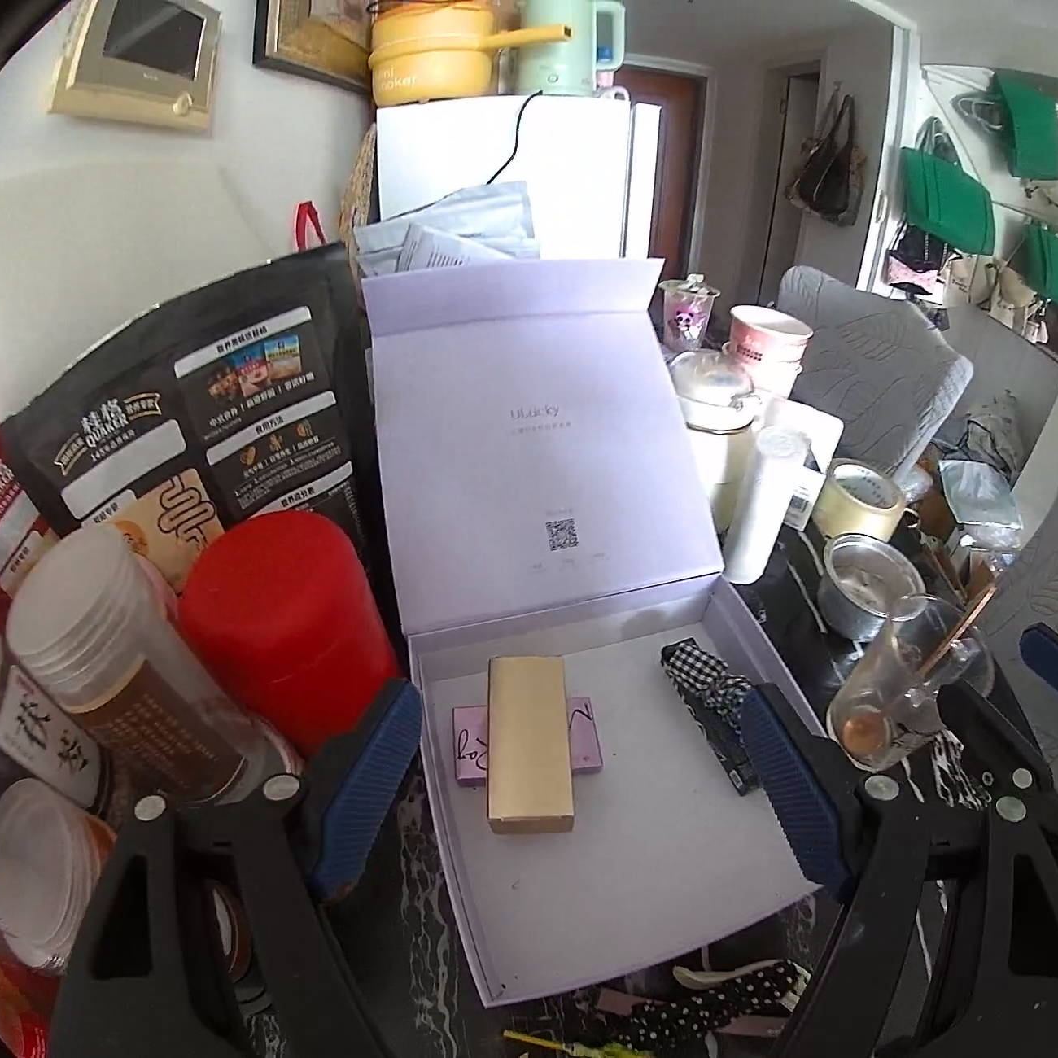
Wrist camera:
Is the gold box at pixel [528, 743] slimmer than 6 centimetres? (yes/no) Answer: yes
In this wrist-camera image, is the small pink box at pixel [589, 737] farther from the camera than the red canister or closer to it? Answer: farther
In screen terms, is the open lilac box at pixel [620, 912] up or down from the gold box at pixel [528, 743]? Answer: down
